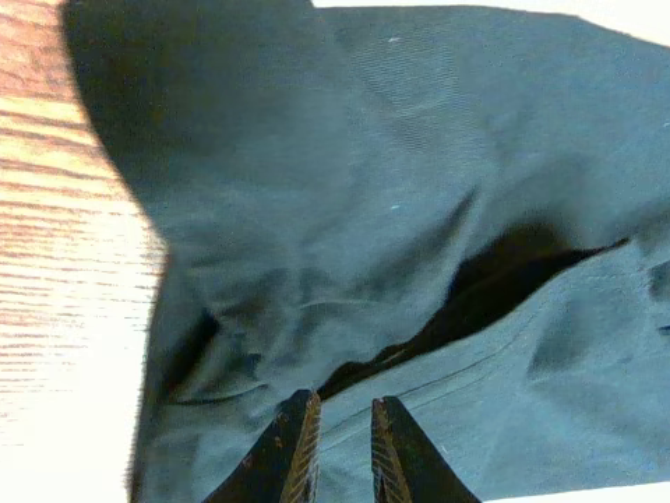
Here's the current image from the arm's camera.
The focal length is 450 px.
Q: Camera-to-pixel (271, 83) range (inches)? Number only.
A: 5.8
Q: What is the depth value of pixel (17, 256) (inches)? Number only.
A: 6.0
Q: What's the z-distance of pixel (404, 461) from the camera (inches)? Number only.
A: 2.5
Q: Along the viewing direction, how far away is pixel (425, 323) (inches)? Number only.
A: 7.7
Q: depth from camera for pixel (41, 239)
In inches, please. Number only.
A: 6.0
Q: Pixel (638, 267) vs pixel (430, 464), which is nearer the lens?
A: pixel (430, 464)
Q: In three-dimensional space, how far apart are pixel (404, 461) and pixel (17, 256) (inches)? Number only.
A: 5.8
